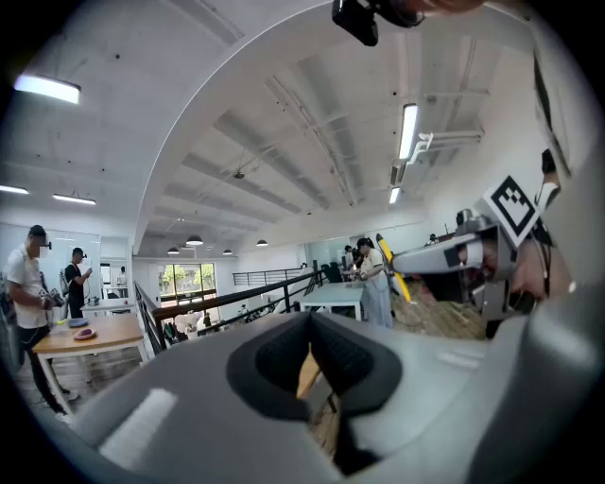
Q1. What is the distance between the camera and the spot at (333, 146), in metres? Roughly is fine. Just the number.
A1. 2.6

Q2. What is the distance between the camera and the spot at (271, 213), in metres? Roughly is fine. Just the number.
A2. 6.7

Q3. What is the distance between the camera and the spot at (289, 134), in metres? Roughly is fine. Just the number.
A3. 2.4

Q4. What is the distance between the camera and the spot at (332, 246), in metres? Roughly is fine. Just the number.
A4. 6.7

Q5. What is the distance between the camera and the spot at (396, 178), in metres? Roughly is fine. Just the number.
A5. 2.8

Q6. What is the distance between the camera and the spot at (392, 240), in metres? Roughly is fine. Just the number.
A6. 5.2

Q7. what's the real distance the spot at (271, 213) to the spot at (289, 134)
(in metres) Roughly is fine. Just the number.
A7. 4.5

